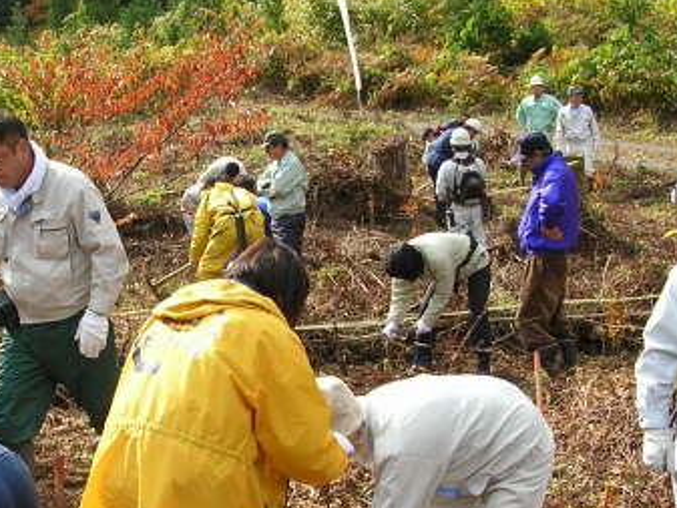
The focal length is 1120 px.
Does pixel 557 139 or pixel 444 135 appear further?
pixel 557 139

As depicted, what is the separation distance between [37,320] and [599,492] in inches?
107

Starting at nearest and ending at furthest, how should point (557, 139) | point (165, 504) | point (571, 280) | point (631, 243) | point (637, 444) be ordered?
point (165, 504) < point (637, 444) < point (571, 280) < point (631, 243) < point (557, 139)

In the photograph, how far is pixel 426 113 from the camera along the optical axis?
18.7 m

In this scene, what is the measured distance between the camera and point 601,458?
18.5 ft

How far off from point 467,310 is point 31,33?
2565 cm

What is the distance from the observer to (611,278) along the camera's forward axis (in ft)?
29.5

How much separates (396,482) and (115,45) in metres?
20.4

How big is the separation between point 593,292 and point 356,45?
13.1 metres

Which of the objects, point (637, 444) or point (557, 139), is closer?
point (637, 444)

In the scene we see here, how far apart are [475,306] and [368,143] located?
6.24m

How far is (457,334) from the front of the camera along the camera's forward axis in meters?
7.87

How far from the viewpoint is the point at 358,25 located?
22040mm

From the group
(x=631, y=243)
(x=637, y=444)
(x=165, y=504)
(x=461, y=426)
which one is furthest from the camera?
(x=631, y=243)

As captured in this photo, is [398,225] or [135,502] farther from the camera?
[398,225]

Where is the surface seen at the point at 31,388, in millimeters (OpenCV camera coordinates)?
(-1329, 579, 4710)

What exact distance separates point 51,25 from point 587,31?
1455 centimetres

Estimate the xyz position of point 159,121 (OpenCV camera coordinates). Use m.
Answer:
(-1.93, -1.42, 12.06)

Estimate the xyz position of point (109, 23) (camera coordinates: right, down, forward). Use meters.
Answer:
(-5.72, -5.74, 28.05)

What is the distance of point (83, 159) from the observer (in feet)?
38.6

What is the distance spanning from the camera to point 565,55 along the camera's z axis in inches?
791

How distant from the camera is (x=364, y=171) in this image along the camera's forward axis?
1254 cm

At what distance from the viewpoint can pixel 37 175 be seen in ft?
14.9
